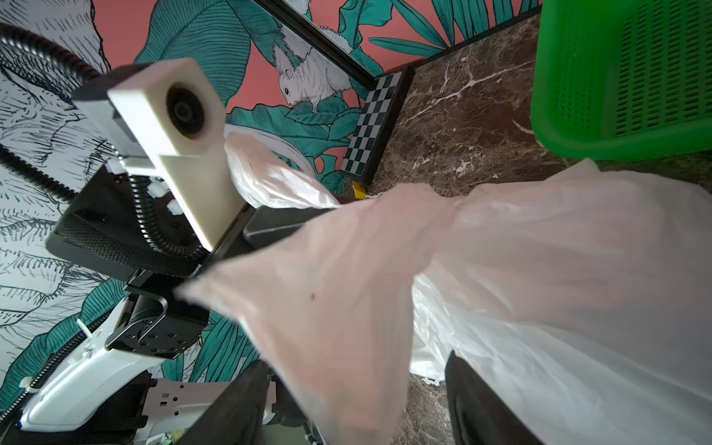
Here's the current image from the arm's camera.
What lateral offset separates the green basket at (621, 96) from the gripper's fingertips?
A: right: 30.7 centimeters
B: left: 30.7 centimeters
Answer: A
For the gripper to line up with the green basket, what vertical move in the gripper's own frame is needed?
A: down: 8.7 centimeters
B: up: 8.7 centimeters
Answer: B
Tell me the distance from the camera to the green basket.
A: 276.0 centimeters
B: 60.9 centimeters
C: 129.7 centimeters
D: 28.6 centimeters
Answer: D
